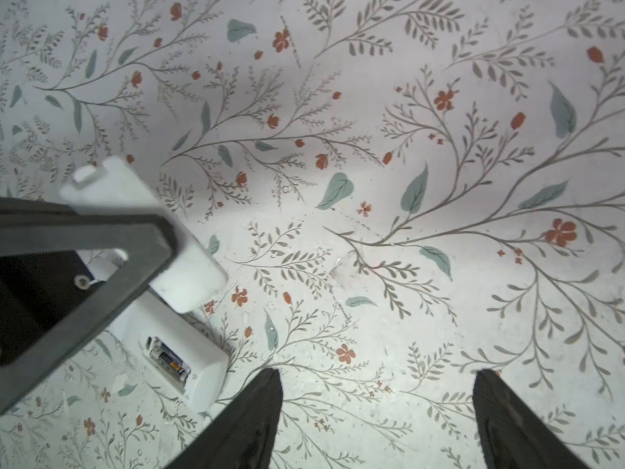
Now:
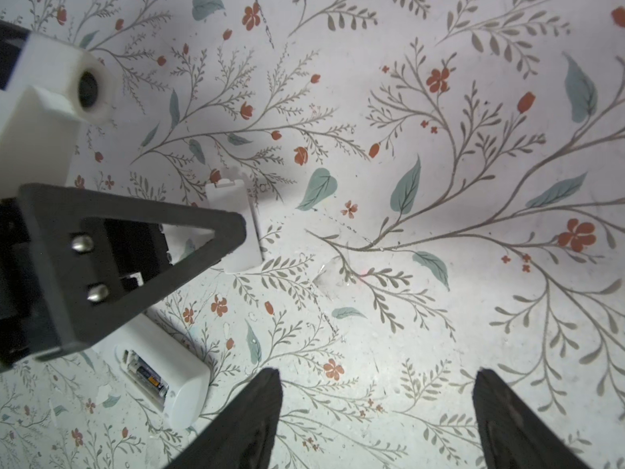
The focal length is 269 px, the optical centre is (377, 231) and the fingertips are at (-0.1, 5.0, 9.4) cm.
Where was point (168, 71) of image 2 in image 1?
[202, 85]
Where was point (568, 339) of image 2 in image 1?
[554, 322]
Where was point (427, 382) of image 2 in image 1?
[431, 364]
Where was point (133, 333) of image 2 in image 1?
[157, 322]
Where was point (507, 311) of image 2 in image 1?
[502, 298]
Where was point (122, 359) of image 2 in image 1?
[145, 346]
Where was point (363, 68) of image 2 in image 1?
[379, 88]
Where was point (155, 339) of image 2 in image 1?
[177, 328]
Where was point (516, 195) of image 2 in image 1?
[510, 198]
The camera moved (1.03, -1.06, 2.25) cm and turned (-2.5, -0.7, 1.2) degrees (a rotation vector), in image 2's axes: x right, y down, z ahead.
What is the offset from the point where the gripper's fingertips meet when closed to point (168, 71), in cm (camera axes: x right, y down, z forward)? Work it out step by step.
Same point in image 1: (202, 85)
Lens distortion: small
With the camera's turn undone = (202, 85) rotated by (2.5, 0.7, -1.2) degrees = (199, 74)
Parallax in x = 199 - 168 = 31 px
Pixels from centre = 199 - 377 = -178 px
Depth = (focal length * move right - pixels from centre * move ahead) / parallax = (269 * 1.03 - (-178) * 2.25) / 31 = (277.07 - (-400.5)) / 31 = 677.57 / 31 = 21.9 cm
Right of the camera ~ -17.1 cm
Down from the camera ~ -12.3 cm
From the fingertips = (right, down, depth) - fingertips = (-17.1, -12.3, 21.9) - (-0.1, 5.0, 9.4) = (-17.0, -17.3, 12.5) cm
Would the fingertips close on that exact spot? no
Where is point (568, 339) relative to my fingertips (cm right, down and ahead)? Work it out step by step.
Same point in image 1: (554, 322)
Lens distortion: small
With the camera's turn undone = (554, 322) rotated by (2.5, 0.7, -1.2) degrees = (558, 306)
Parallax in y = 306 - 339 = -33 px
Pixels from centre = 306 - 231 = 75 px
Depth = (focal length * move down - pixels from centre * move ahead) / parallax = (269 * (-1.06) - 75 * 2.25) / (-33) = (-285.14 - 168.75) / (-33) = -453.89 / (-33) = 13.8 cm
Right of the camera ~ 9.8 cm
Down from the camera ~ 5.2 cm
From the fingertips = (right, down, depth) - fingertips = (9.8, 5.2, 13.8) - (-0.1, 5.0, 9.4) = (9.9, 0.2, 4.4) cm
Would the fingertips close on that exact spot? no
